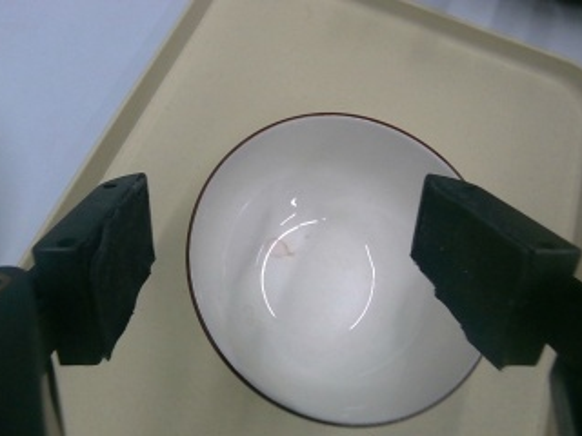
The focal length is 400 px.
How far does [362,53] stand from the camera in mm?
261

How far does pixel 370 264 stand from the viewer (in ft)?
0.69

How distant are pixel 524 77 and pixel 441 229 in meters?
0.23

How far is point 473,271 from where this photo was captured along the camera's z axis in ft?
0.30

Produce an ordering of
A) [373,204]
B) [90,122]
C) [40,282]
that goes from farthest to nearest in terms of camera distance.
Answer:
[90,122], [373,204], [40,282]

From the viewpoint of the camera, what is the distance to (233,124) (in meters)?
0.23

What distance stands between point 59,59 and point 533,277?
0.27 m

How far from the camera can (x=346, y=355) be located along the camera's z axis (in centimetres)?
18.7

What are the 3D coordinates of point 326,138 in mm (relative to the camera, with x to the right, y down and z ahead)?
(15, -34, 171)

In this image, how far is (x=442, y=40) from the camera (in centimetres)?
27.2

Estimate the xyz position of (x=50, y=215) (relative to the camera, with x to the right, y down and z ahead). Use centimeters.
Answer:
(-12.0, -0.1, 18.7)

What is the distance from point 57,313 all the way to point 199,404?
130 mm

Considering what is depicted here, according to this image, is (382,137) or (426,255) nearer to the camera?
(426,255)

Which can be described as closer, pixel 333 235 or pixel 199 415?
pixel 199 415

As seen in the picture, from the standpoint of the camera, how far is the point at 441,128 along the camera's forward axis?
0.25 meters

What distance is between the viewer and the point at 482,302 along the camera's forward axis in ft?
0.29

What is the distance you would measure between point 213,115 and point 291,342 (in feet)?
0.45

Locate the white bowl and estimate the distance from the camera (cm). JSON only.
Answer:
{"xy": [331, 267], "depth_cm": 21.0}
